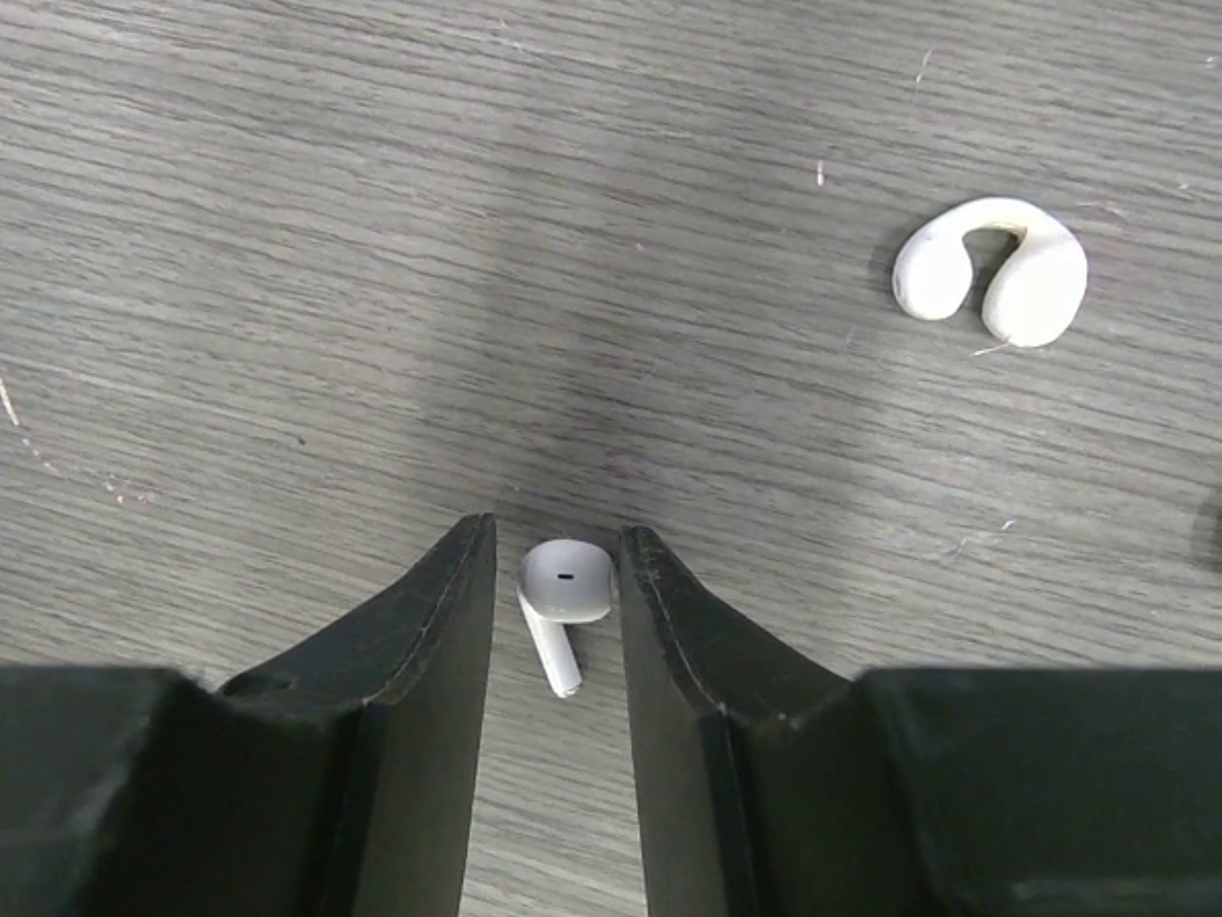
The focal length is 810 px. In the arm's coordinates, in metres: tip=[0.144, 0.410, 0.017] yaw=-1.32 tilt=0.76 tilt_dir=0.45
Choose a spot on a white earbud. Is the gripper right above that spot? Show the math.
White earbud: at (562, 587)
Going straight down, the gripper lands at: (554, 551)
Offset right in the picture: about 0.002 m
Offset up in the picture: about -0.006 m
Picture right, in the arm's axes = (cos(yaw), sin(yaw)) = (cos(-1.32), sin(-1.32)) = (0.248, -0.969)
Picture up, in the arm's axes = (-sin(yaw), cos(yaw)) = (0.969, 0.248)
Move = offset right * picture right + offset up * picture up = 0.002 * (0.248, -0.969) + (-0.006) * (0.969, 0.248) = (-0.005, -0.003) m
Target = tip + move = (0.144, 0.410) + (-0.005, -0.003) = (0.139, 0.407) m
Length of the move = sqrt((-0.005)^2 + (-0.003)^2) = 0.006 m
Lined up (within 0.02 m)? 0.006 < 0.02, so yes
